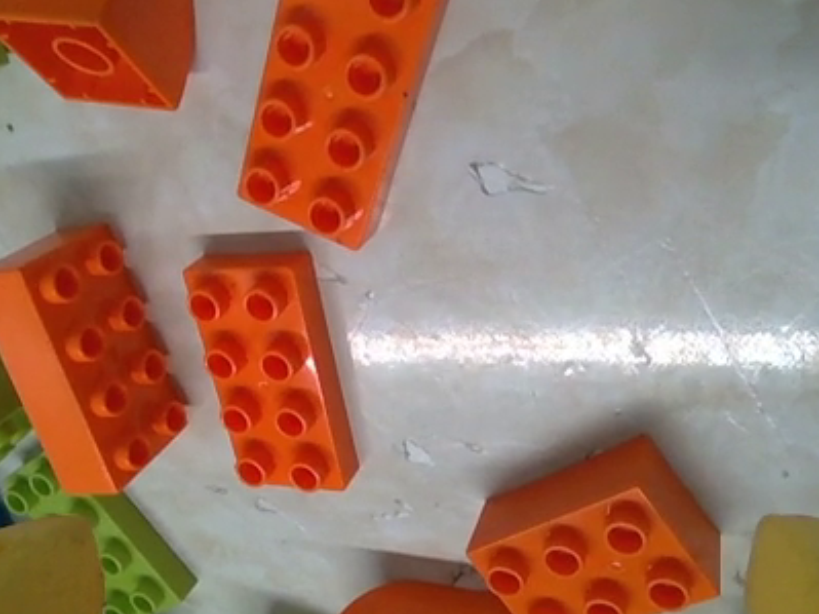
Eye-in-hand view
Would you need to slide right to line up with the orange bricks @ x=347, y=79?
No
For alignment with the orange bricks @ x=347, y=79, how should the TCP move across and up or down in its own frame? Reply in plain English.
To center the orange bricks @ x=347, y=79 on the tool axis, the gripper moves 1.4 cm left and 3.3 cm up.
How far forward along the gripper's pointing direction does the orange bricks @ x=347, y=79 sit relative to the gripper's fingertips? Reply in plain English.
The approach-axis offset between the TCP and the orange bricks @ x=347, y=79 is 9.1 cm.
